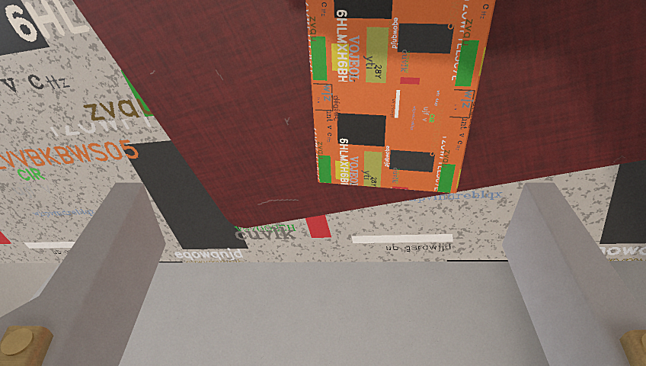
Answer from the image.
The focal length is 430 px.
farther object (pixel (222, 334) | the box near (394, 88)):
Pixel (222, 334).
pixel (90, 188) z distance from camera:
14 inches.
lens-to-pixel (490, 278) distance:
28 inches.
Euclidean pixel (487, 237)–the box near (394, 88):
6 inches.
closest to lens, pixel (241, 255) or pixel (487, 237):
Pixel (487, 237).
